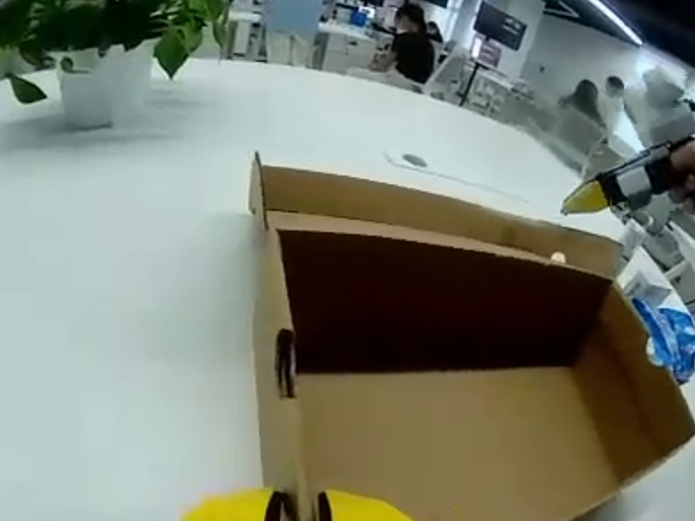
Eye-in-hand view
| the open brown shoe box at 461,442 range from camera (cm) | 19.8 |
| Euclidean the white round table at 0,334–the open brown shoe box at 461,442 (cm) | 31.6 |
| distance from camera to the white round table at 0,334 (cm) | 17.0 |
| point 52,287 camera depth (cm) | 21.2 |
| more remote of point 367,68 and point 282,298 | point 367,68 |
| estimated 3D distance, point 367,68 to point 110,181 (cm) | 290.1 |
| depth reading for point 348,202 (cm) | 34.1 |
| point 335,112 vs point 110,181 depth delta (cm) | 32.1 |
